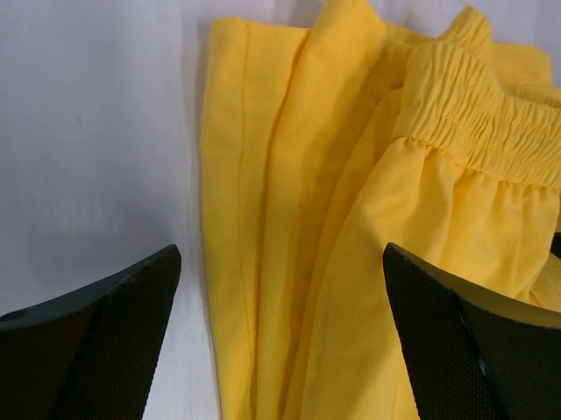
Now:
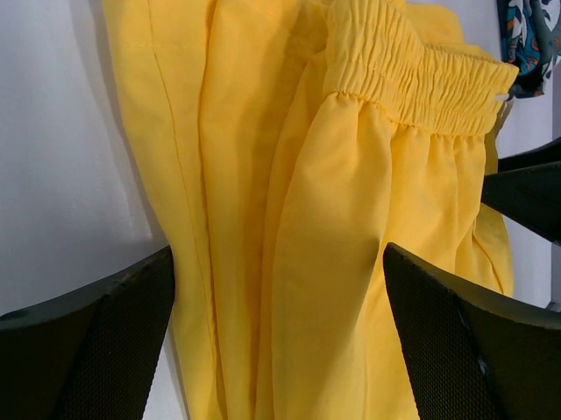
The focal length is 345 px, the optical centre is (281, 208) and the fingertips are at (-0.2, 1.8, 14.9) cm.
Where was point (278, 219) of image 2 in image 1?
[331, 247]
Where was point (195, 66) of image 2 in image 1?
[274, 101]
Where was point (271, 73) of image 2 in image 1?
[345, 108]
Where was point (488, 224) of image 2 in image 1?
[551, 279]
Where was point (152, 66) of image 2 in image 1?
[237, 100]
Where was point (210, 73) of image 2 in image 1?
[288, 108]
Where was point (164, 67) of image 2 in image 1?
[247, 101]
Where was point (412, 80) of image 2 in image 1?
[486, 126]
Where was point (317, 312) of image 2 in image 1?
[354, 341]
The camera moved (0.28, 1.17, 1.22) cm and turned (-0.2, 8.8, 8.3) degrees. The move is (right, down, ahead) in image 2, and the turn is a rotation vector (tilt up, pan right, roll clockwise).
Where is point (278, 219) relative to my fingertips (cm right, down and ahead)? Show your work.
Same point in image 1: (331, 247)
Lens distortion: small
Without the rotation = (331, 247) rotated by (0.2, -8.8, -8.3) degrees = (283, 242)
Shift in y = 242 - 219 = 23 px
Pixels from centre = 242 - 208 = 34 px
Depth = (focal length × move down - pixels from centre × move ahead) / shift = (345 × 1.17 - 34 × 1.22) / 23 = (403.65 - 41.48) / 23 = 362.17 / 23 = 15.7 cm
Right of the camera = (x - centre x) × depth / focal length = (278 - 281) × 15.7 / 345 = -0.1 cm
Down from the camera = (y - centre y) × depth / focal length = (219 - 208) × 15.7 / 345 = 0.5 cm
Offset = (right, down, depth) - fingertips = (-0.1, 0.5, 15.7) - (-0.2, 1.8, 14.9) = (0.1, -1.3, 0.8) cm
Is that point where the fingertips would close? maybe
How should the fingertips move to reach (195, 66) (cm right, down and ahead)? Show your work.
Same point in image 1: (274, 101)
Lens distortion: small
Without the rotation = (274, 101) rotated by (0.2, -8.8, -8.3) degrees = (205, 104)
Shift in y = 104 - 66 = 38 px
Pixels from centre = 104 - 208 = -104 px
Depth = (focal length × move down - pixels from centre × move ahead) / shift = (345 × 1.17 - (-104) × 1.22) / 38 = (403.65 - (-126.88)) / 38 = 530.53 / 38 = 14.0 cm
Right of the camera = (x - centre x) × depth / focal length = (195 - 281) × 14.0 / 345 = -3.5 cm
Down from the camera = (y - centre y) × depth / focal length = (66 - 208) × 14.0 / 345 = -5.8 cm
Offset = (right, down, depth) - fingertips = (-3.5, -5.8, 14.0) - (-0.2, 1.8, 14.9) = (-3.3, -7.6, -0.9) cm
Is that point where the fingertips would close? no
